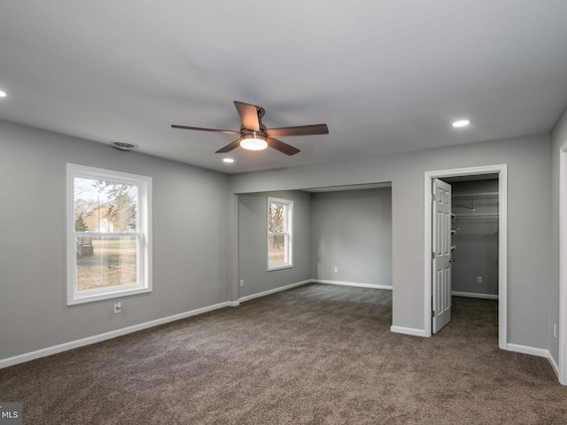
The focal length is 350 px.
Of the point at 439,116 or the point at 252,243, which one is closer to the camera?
the point at 439,116

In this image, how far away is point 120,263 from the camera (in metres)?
4.57

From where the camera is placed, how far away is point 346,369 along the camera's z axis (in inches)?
133

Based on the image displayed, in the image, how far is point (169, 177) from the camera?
202 inches

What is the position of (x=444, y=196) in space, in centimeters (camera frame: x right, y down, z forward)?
(225, -22, 500)

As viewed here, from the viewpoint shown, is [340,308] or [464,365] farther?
[340,308]

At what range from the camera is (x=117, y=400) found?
2.73m

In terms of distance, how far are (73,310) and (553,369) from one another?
16.3ft

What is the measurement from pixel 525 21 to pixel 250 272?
5694 millimetres

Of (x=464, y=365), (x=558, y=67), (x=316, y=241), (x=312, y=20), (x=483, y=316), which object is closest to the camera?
(x=312, y=20)

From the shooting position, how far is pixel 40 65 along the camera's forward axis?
219cm

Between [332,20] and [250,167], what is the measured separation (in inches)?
155

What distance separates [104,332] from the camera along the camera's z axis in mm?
4203

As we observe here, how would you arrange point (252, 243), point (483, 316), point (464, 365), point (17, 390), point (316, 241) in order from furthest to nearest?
1. point (316, 241)
2. point (252, 243)
3. point (483, 316)
4. point (464, 365)
5. point (17, 390)

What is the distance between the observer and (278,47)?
6.58 ft

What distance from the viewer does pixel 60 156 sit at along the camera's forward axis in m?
3.81

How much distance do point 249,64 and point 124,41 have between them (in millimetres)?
724

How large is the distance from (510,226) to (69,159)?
16.3 feet

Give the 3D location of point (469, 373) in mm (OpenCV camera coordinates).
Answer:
(1726, 1498, 3325)

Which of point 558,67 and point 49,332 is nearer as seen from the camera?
point 558,67

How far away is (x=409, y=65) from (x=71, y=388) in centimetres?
359

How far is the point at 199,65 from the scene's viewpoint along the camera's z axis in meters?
2.20

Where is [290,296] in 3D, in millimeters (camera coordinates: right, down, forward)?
(134, 1670, 7028)
